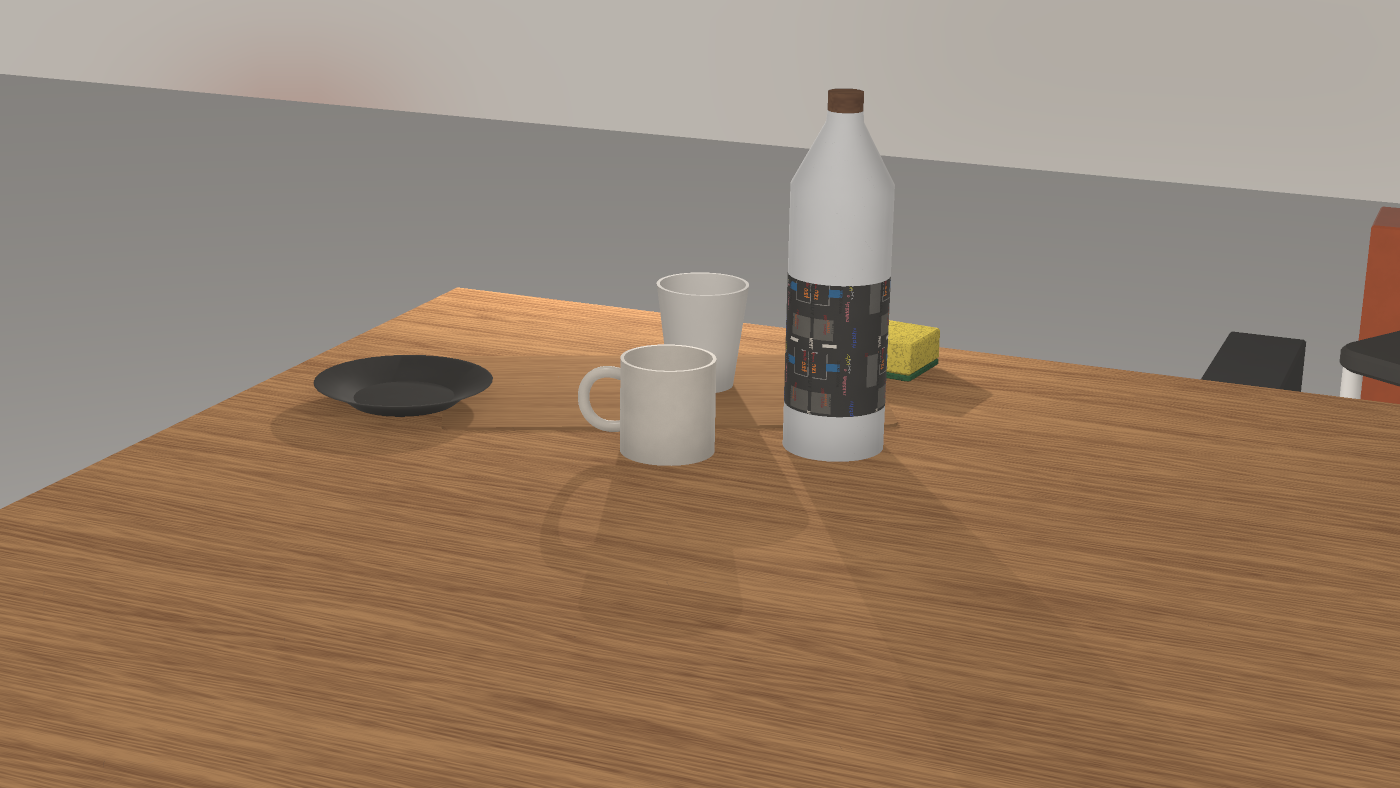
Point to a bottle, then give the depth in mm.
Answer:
(838,291), 1809 mm

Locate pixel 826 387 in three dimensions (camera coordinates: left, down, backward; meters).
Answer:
(-0.107, -0.006, -1.835)

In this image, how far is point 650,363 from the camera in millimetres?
1888

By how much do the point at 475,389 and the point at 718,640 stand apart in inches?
21.92

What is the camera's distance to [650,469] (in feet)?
5.994

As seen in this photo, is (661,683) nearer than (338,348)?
Yes

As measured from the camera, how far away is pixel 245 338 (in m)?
4.613

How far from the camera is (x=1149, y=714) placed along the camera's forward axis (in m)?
1.393

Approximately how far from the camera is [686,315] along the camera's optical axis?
199.2 centimetres

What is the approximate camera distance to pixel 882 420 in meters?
1.872

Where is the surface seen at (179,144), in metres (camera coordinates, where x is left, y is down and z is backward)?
(1.592, -0.763, -6.624)

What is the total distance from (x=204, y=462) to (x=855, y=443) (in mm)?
551

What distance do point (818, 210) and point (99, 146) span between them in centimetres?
518.5

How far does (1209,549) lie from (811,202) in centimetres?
42.8

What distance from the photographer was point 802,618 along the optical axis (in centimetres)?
153.2

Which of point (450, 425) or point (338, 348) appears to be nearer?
point (450, 425)

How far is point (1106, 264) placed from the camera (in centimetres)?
536.9

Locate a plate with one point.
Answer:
(403,384)

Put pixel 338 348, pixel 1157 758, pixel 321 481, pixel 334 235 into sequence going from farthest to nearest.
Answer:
pixel 334 235, pixel 338 348, pixel 321 481, pixel 1157 758
